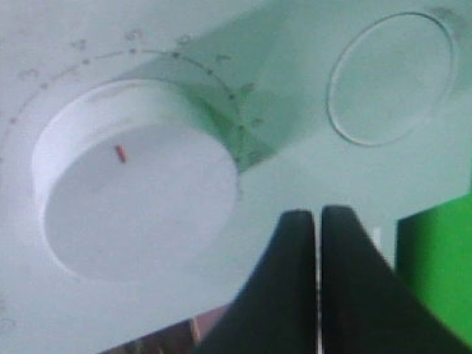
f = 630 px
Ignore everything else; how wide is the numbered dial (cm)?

Looks like 3.3 centimetres.

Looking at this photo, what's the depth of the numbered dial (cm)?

Somewhere near 11.4 centimetres.

